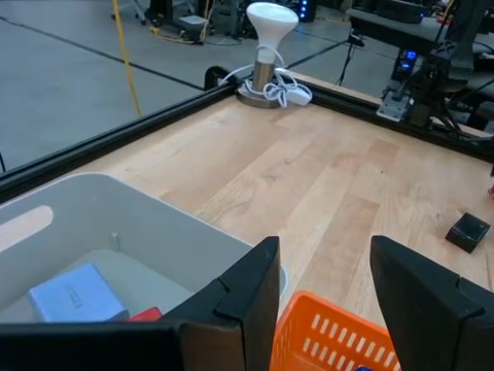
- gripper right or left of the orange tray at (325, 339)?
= left
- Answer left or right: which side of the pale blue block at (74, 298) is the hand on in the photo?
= right
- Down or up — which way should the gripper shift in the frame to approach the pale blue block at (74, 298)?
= down
